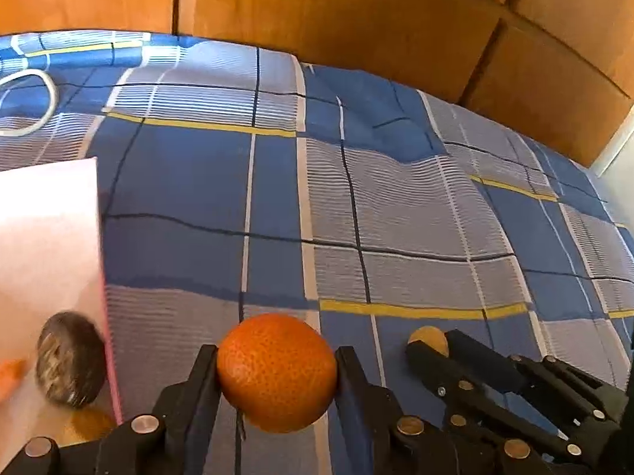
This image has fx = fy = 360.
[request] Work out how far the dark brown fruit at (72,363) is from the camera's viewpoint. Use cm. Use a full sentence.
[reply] The dark brown fruit at (72,363) is at a depth of 13.0 centimetres.
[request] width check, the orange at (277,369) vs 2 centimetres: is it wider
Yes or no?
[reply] Yes
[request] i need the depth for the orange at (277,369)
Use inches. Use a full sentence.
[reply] Relative to the camera, the orange at (277,369) sits at a depth of 3.9 inches.
